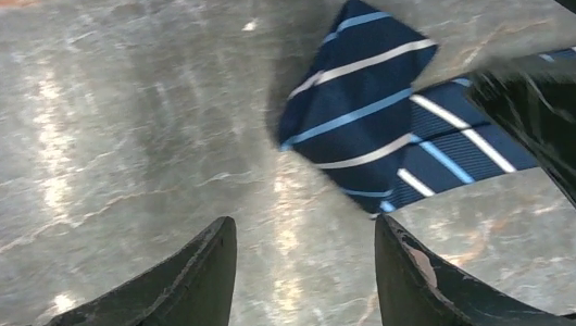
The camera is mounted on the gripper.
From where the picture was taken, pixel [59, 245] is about nineteen centimetres away.
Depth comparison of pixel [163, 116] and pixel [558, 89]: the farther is pixel [163, 116].
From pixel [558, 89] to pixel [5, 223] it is nineteen centimetres.
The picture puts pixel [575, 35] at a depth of twenty-five centimetres.
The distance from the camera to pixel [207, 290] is ten centimetres.
